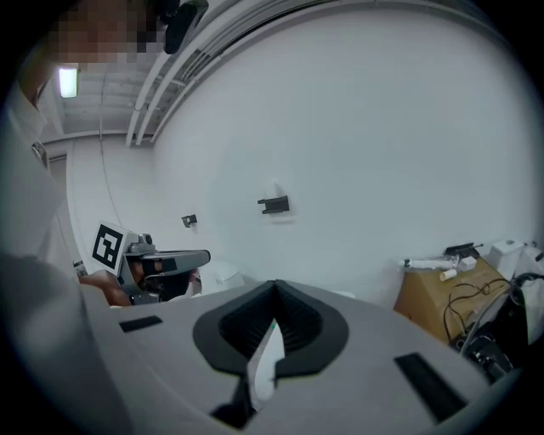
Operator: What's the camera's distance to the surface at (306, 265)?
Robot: Looks like 85.2 centimetres.
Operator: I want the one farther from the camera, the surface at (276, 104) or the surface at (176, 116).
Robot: That's the surface at (176, 116).
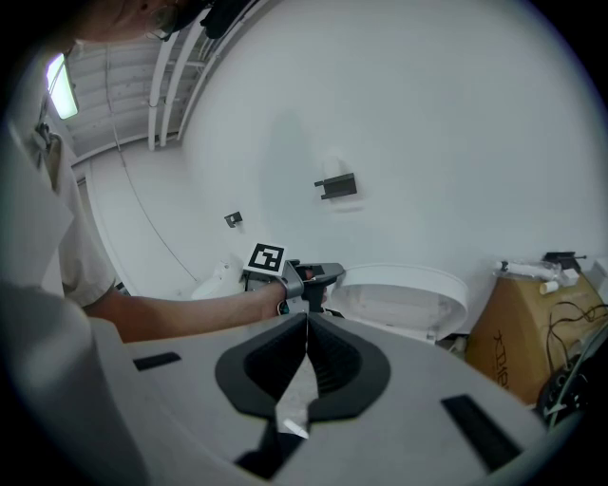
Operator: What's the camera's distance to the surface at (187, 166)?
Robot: Looks like 171.3 centimetres.
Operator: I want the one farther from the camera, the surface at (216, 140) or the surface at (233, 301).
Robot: That's the surface at (216, 140).
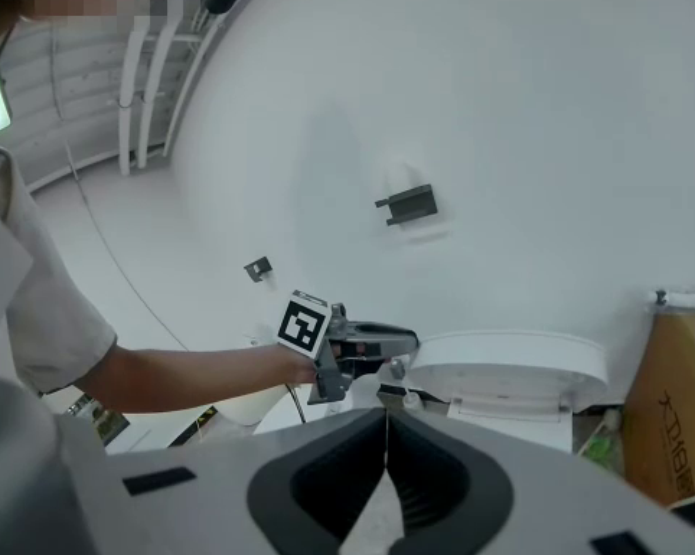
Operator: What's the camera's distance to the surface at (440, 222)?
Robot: Looks like 68.9 centimetres.
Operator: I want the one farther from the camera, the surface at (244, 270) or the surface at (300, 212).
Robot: That's the surface at (244, 270).
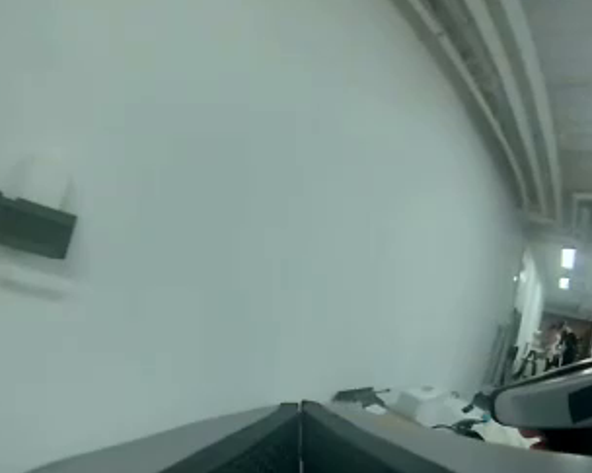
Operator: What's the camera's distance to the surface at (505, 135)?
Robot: Looks like 192.6 centimetres.
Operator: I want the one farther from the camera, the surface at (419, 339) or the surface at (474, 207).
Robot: That's the surface at (474, 207).
